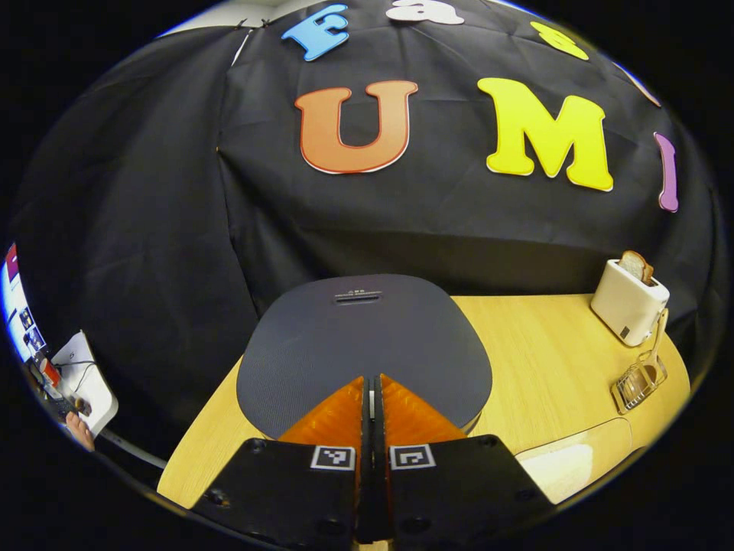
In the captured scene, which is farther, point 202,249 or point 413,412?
point 202,249

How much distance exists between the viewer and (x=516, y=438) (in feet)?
0.685

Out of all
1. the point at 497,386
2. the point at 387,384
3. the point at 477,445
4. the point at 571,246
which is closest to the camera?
the point at 477,445

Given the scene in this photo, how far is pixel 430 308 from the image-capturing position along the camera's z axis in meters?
0.214

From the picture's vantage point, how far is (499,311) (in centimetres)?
50.7

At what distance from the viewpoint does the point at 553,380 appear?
0.931ft

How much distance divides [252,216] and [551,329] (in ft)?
2.761

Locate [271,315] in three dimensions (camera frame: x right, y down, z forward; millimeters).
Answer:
(-92, 44, 219)

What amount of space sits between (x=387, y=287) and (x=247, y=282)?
61.5 centimetres

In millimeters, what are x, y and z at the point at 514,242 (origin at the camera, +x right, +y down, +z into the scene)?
(334, -85, 476)

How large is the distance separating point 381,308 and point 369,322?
2.3 cm

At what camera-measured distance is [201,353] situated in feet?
2.085

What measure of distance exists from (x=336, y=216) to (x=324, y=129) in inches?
9.92

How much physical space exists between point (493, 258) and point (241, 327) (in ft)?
2.607

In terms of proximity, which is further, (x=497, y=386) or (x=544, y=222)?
(x=544, y=222)

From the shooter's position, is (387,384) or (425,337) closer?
(387,384)

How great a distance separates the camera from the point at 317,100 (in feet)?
1.480

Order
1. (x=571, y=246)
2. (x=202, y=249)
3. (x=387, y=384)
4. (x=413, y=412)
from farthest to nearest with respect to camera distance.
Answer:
(x=202, y=249) → (x=571, y=246) → (x=387, y=384) → (x=413, y=412)

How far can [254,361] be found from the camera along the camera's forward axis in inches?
6.48

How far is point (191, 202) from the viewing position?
0.529 meters

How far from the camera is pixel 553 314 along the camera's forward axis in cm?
45.7

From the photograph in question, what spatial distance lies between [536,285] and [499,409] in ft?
1.354

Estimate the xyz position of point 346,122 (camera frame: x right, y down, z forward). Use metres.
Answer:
(-0.051, -0.405, 0.463)
